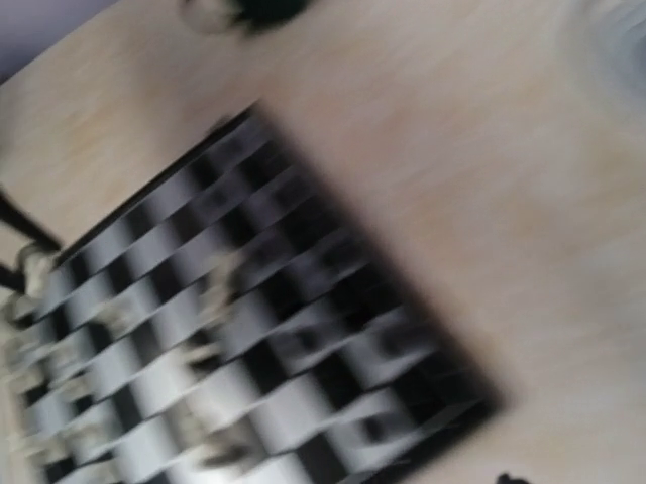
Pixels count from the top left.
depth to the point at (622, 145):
11.5 inches
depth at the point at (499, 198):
12.0 inches
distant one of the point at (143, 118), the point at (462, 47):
The point at (143, 118)
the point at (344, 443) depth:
10.0 inches
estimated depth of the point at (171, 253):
13.9 inches
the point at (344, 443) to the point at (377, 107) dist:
9.2 inches
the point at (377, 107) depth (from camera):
14.5 inches
